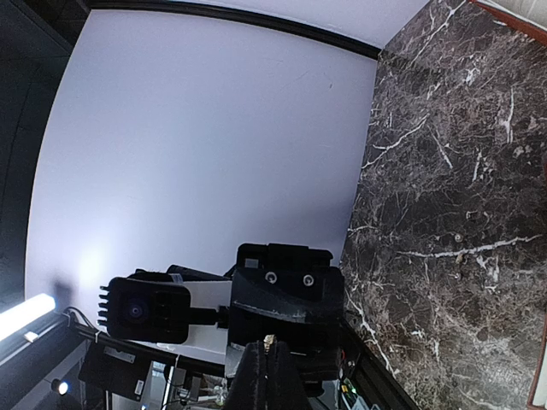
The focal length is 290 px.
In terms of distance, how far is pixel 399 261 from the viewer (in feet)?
1.470

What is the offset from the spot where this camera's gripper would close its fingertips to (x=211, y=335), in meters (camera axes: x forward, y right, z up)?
(0.084, -0.036, -0.033)

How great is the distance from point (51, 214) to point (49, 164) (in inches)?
6.00

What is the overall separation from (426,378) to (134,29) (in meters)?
1.069

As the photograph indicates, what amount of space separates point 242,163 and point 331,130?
25.8cm

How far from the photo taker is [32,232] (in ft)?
2.337

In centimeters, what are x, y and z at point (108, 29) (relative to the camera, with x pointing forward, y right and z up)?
(72.1, -49.9, 55.9)

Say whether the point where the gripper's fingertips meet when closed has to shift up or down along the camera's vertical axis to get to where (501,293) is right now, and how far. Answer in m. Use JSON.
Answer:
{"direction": "down", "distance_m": 0.038}

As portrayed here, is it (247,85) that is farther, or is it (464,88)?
(247,85)

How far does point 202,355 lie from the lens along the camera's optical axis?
760mm

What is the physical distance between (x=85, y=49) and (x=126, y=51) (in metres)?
0.159

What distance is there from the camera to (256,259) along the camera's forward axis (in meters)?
0.191

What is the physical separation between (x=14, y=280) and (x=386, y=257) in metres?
3.863

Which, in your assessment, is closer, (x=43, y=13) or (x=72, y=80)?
(x=72, y=80)

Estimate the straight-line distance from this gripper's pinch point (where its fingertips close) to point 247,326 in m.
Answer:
0.065

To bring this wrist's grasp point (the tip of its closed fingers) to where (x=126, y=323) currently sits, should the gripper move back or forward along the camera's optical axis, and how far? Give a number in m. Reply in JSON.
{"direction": "forward", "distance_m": 0.050}

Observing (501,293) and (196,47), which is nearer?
(501,293)

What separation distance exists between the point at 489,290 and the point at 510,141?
0.169m

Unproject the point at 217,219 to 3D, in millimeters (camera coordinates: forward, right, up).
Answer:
(751, -124, -34)

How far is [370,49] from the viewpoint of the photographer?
2.467 ft

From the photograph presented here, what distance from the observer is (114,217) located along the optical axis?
2.401 ft

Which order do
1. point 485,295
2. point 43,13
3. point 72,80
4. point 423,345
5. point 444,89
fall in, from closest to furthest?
1. point 485,295
2. point 423,345
3. point 444,89
4. point 72,80
5. point 43,13

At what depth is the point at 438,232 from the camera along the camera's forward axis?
363mm

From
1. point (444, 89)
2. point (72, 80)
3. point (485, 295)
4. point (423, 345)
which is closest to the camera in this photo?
point (485, 295)

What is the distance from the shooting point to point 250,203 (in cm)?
75.6

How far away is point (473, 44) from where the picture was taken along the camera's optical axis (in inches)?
12.46

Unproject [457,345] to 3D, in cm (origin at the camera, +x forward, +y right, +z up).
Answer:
(26.2, 22.3, -16.2)
